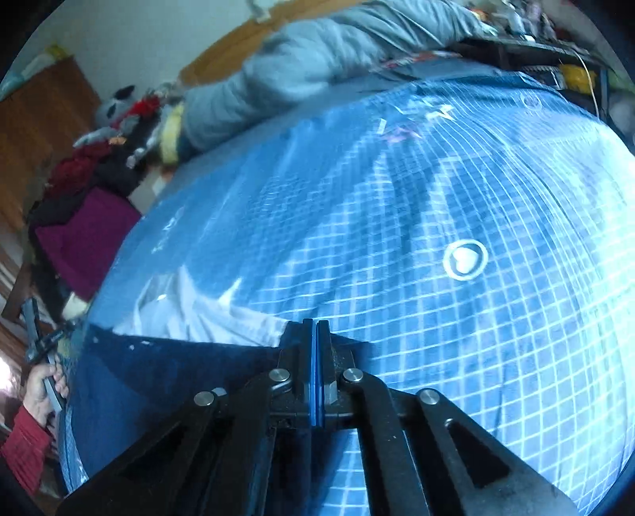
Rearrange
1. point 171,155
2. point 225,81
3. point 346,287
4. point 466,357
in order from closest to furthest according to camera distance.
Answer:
point 466,357 < point 346,287 < point 225,81 < point 171,155

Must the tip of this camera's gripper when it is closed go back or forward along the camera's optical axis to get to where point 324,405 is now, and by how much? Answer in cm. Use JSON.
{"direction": "back", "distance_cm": 6.0}

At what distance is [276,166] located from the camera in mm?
422

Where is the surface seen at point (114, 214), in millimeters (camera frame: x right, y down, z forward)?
(-1003, -247, 892)

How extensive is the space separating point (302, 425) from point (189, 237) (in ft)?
1.408

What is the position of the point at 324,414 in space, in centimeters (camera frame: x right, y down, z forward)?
(0.3, 4.7, 6.6)

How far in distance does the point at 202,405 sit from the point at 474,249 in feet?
0.654

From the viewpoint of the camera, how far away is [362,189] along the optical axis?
0.270 m

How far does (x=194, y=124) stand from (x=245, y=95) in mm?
320

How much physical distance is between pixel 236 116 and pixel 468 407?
93.9 cm

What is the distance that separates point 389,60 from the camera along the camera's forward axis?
0.598 m

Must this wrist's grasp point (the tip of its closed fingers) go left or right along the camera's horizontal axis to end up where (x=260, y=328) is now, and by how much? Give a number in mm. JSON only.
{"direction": "left", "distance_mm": 50}

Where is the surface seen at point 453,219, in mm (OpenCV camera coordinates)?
(122, -39, 189)

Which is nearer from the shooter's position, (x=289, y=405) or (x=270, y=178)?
(x=289, y=405)

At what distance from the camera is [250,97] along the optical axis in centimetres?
65.7

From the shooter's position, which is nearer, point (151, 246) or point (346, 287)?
point (346, 287)

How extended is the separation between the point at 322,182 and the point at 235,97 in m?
0.670

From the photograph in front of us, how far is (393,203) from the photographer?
0.768 feet

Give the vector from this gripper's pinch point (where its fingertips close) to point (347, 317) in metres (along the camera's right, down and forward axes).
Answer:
(0.023, 0.004, 0.054)

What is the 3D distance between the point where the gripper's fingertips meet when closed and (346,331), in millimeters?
54

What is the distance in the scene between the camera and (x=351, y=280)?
0.203 metres

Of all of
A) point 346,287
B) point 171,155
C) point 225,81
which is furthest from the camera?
point 171,155

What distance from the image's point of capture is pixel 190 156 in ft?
3.115

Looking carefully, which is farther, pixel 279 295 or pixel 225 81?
pixel 225 81

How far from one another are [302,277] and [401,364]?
4.79 inches

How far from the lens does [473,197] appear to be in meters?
0.192

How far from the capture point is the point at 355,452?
0.114 metres
